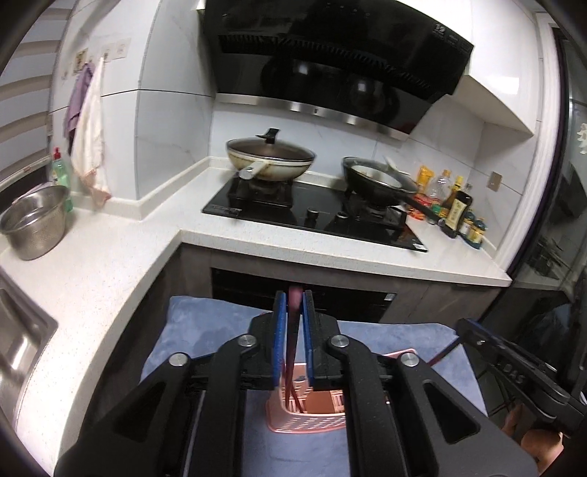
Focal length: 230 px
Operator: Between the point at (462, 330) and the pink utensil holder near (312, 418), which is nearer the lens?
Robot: The point at (462, 330) is nearer.
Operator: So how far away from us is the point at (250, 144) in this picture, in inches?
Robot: It's about 28.1 inches away.
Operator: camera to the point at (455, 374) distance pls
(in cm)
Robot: Depth: 34.8 centimetres.
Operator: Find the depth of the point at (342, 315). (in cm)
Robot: It's roughly 73.0 centimetres from the lens.
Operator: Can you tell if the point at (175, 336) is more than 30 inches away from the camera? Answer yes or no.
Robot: no
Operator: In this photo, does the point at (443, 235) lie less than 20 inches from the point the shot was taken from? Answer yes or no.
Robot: no
